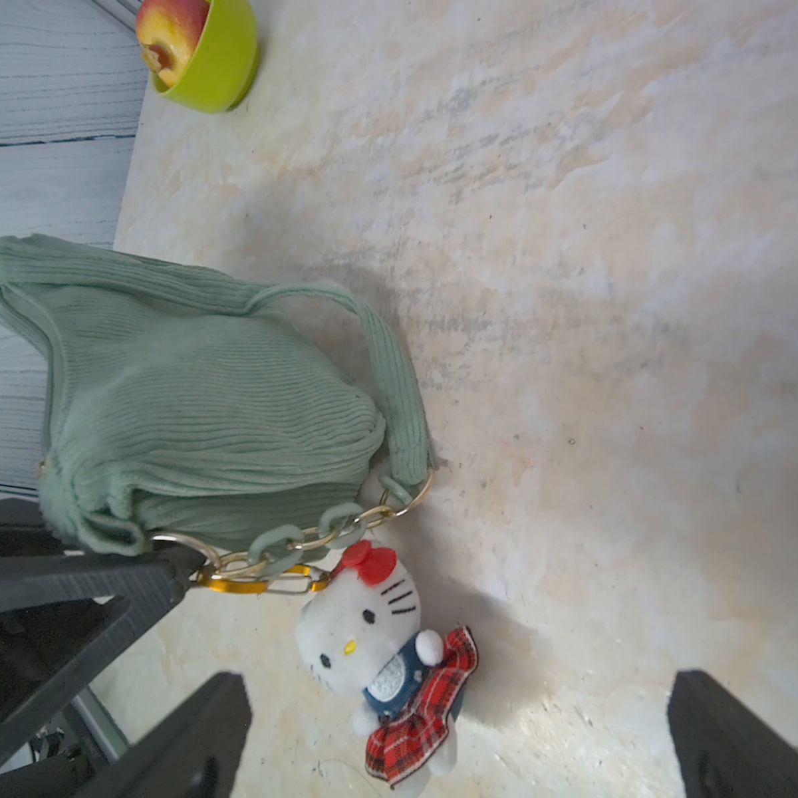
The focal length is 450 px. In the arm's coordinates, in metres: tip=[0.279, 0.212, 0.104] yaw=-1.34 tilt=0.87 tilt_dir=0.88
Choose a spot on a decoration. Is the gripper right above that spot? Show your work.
Decoration: pixel (361, 632)
Spot straight below the gripper: (600, 607)
Error right in the image: about -0.080 m
Error up in the image: about -0.011 m
Image right, in the arm's axes = (cos(yaw), sin(yaw)) = (cos(-1.34), sin(-1.34)) = (0.229, -0.973)
Image up, in the arm's axes = (-sin(yaw), cos(yaw)) = (0.973, 0.229)
Move = error right * image right + error up * image up = -0.080 * (0.229, -0.973) + (-0.011) * (0.973, 0.229) = (-0.029, 0.075) m
New position = tip + move = (0.279, 0.212) + (-0.029, 0.075) = (0.250, 0.287) m
Length of the move = sqrt((-0.029)^2 + 0.075^2) = 0.080 m
Lined up (within 0.02 m)? 0.080 >= 0.02, so no
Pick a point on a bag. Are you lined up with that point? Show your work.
Bag: pixel (212, 407)
Spot straight below the gripper: (600, 607)
Error right in the image: about -0.121 m
Error up in the image: about 0.070 m
Image right, in the arm's axes = (cos(yaw), sin(yaw)) = (cos(-1.34), sin(-1.34)) = (0.229, -0.973)
Image up, in the arm's axes = (-sin(yaw), cos(yaw)) = (0.973, 0.229)
Move = error right * image right + error up * image up = -0.121 * (0.229, -0.973) + 0.070 * (0.973, 0.229) = (0.040, 0.134) m
New position = tip + move = (0.279, 0.212) + (0.040, 0.134) = (0.319, 0.346) m
Length of the move = sqrt(0.040^2 + 0.134^2) = 0.140 m
Lined up (within 0.02 m)? 0.140 >= 0.02, so no
